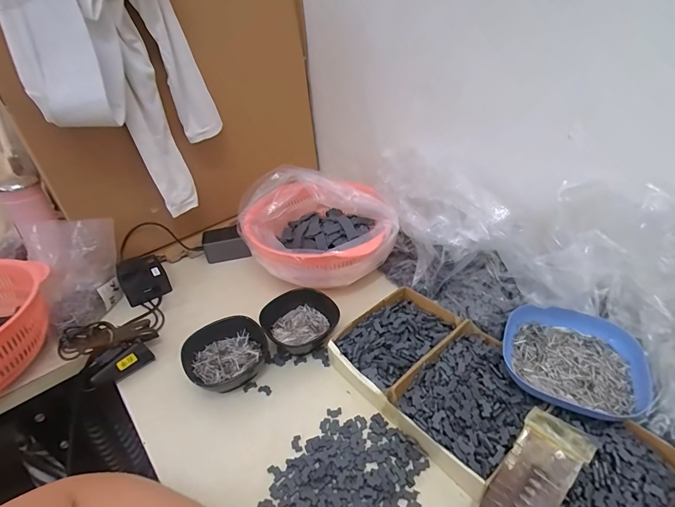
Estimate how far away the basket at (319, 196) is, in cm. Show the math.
Edges: (238, 227), (399, 227)
Physical size ≈ 28.9 cm
Size in pixels = 399 - 238 = 161 px
Focal length ≈ 360 px
Distance = focal length * physical size / size in pixels = 360 * 28.9 / 161 = 64.6 cm
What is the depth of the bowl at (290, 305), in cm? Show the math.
Edges: (274, 344), (330, 297)
Physical size ≈ 10.9 cm
Size in pixels = sqrt((330 - 274)^2 + (344 - 297)^2) = 73 px
Distance = focal length * physical size / size in pixels = 360 * 10.9 / 73 = 53.8 cm
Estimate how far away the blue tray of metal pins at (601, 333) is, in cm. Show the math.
Edges: (502, 341), (653, 383)
Physical size ≈ 18.6 cm
Size in pixels = sqrt((653 - 502)^2 + (383 - 341)^2) = 157 px
Distance = focal length * physical size / size in pixels = 360 * 18.6 / 157 = 42.6 cm
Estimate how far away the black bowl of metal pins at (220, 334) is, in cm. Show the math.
Edges: (185, 373), (266, 336)
Physical size ≈ 12.4 cm
Size in pixels = sqrt((266 - 185)^2 + (373 - 336)^2) = 89 px
Distance = focal length * physical size / size in pixels = 360 * 12.4 / 89 = 50.2 cm
